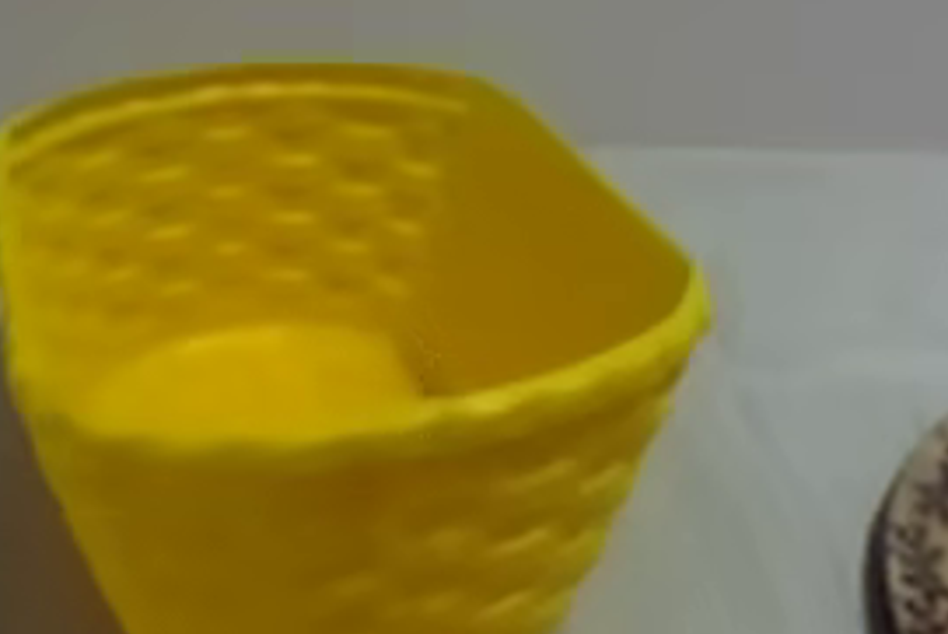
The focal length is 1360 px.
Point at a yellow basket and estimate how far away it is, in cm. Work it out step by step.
Pixel: (341, 558)
Opposite edges: (29, 420), (699, 336)
Size in the image = √((699 − 29)² + (420 − 336)²) = 675 px
Actual size ≈ 17.4 cm
Depth = focal length × actual size / size in the image = 1360 × 17.4 / 675 = 35.1 cm
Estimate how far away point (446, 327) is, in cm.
51.4
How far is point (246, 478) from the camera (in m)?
0.32
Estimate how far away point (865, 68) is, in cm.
67.5
